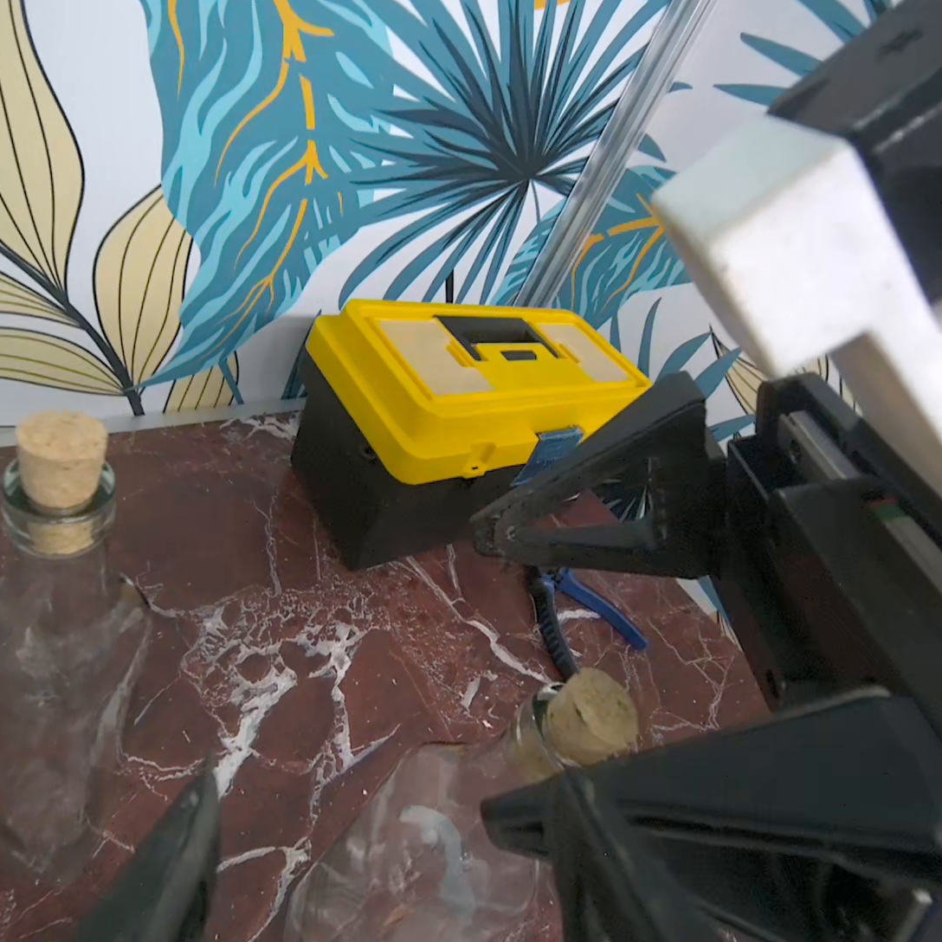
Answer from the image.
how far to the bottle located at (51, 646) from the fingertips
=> 0.147 m.
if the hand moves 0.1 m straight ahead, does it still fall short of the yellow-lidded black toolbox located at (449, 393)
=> Yes.
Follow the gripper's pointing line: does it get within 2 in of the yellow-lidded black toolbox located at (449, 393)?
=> No.
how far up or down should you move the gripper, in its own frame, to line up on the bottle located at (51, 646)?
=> Down by 0.050 m.
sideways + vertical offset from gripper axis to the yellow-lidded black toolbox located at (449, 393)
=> Right by 0.049 m, down by 0.072 m.
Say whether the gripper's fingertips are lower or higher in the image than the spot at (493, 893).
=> Higher.
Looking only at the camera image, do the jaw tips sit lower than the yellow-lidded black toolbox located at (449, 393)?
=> Yes.
